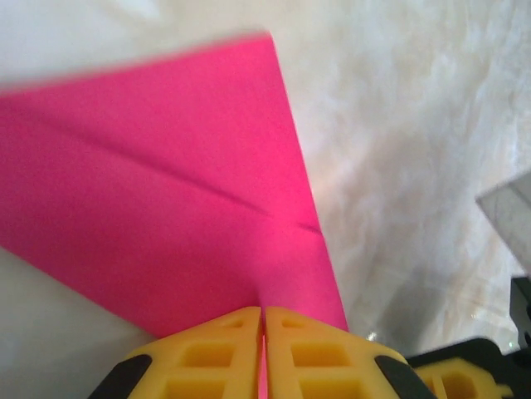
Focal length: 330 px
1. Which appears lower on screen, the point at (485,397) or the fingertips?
the point at (485,397)
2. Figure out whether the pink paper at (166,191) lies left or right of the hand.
left
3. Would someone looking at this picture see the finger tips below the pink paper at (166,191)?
yes
